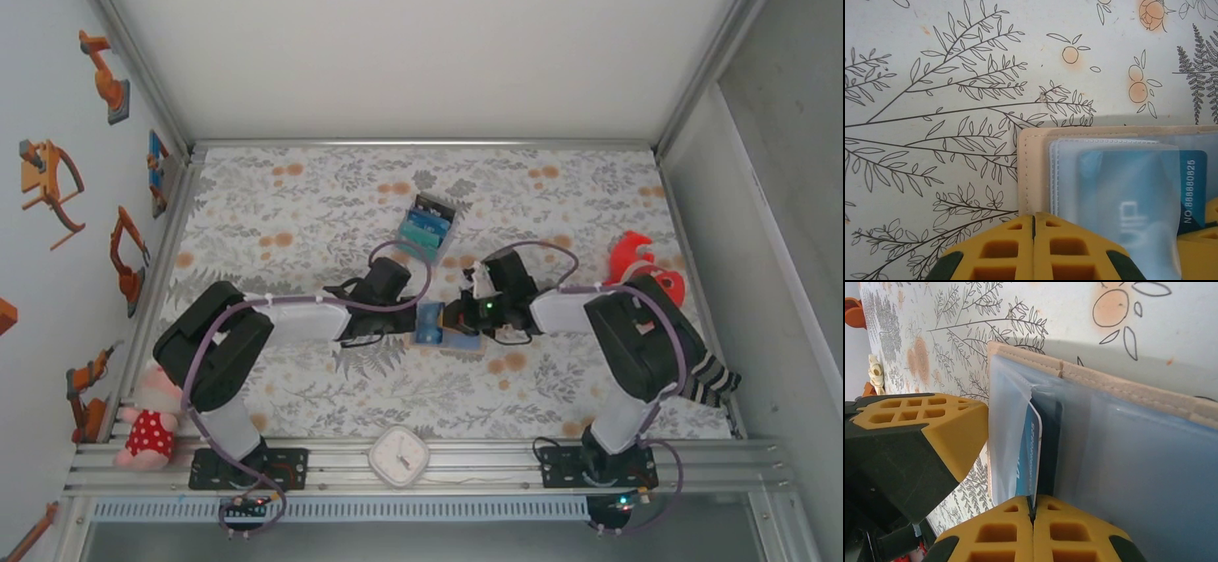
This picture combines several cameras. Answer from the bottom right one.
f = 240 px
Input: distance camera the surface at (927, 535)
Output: The camera is separated from the surface at (927, 535) by 38.3 centimeters.
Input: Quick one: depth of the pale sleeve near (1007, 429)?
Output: Seen from the camera, the pale sleeve near (1007, 429) lies at a depth of 12.2 centimeters.
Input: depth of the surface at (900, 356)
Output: The surface at (900, 356) is at a depth of 30.6 centimeters.
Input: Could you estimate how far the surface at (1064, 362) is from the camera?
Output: The depth of the surface at (1064, 362) is 9.1 centimeters.
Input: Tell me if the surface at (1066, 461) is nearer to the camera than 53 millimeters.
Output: no
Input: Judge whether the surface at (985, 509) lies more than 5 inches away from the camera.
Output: yes
